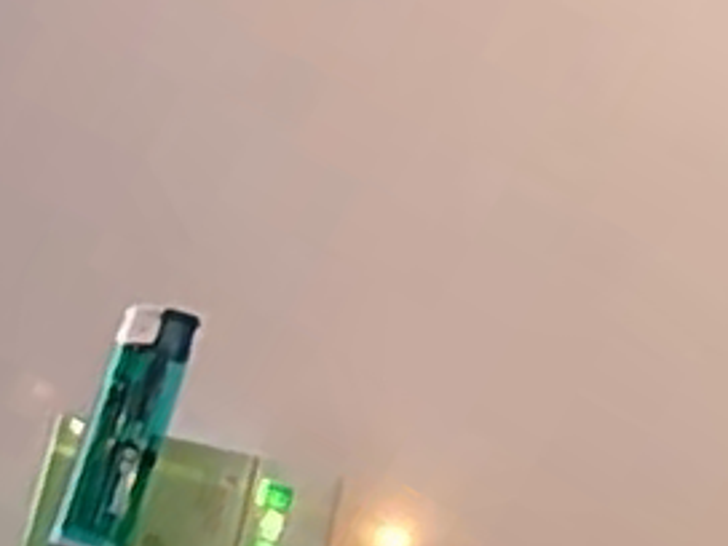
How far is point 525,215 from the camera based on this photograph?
0.567 meters

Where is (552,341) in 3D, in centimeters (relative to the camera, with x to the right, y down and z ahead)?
(6.7, 2.4, 55.8)

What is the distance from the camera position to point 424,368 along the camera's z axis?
0.558m

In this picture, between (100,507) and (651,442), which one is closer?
(100,507)

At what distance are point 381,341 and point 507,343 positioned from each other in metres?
0.045

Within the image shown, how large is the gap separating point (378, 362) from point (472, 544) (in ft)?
0.235

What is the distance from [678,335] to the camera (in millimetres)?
557

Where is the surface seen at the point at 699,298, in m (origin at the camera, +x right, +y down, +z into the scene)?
(0.118, 0.009, 0.560)

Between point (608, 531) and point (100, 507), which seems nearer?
point (100, 507)

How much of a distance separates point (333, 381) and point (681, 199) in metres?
0.141

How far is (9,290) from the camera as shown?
1.756 feet

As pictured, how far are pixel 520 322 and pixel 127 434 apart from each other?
0.516 ft

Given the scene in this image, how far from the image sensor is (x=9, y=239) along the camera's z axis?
0.536 meters

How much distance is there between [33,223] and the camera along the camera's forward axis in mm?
539

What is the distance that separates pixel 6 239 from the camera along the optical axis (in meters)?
0.536

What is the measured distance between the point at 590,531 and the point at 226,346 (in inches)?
5.61

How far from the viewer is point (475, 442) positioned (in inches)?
21.79

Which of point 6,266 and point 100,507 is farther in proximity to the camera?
point 6,266

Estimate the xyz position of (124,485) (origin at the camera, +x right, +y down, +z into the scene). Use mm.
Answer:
(-72, 64, 469)

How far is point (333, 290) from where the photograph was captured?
0.559 metres

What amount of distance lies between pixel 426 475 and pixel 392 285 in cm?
6.9
